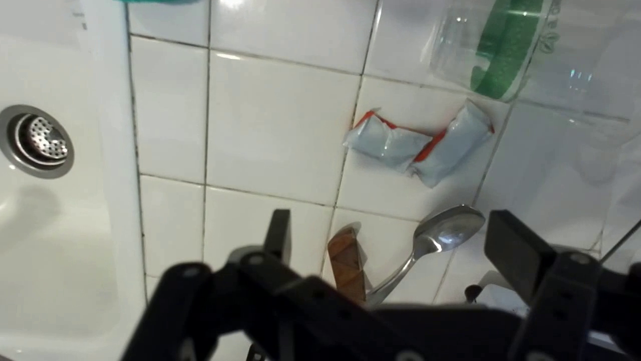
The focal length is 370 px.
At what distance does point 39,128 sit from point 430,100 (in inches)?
21.71

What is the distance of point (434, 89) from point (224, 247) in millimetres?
225

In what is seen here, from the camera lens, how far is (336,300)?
0.089 metres

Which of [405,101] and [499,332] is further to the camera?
[405,101]

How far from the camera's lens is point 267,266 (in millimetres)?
112

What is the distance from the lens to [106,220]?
57.3 centimetres

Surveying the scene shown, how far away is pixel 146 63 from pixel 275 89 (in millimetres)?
97

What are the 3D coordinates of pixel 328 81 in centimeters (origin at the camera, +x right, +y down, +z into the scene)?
(0.5, -7.2, 26.8)

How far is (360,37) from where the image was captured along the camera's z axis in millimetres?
254

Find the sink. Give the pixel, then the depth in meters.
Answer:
(59, 241), 0.589 meters

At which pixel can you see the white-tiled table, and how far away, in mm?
(275, 125), 285 mm

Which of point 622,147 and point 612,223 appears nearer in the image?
point 622,147

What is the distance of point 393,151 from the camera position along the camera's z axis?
0.910ft

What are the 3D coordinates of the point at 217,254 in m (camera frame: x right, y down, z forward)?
(-0.097, 0.068, 0.341)

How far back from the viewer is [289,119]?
28.2 cm

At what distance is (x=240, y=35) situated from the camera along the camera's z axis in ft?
0.848

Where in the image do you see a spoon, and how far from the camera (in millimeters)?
(435, 238), 298 millimeters

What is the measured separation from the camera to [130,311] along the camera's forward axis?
37.9 cm

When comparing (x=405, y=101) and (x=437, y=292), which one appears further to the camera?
(x=437, y=292)

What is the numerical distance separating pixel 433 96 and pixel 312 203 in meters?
0.129
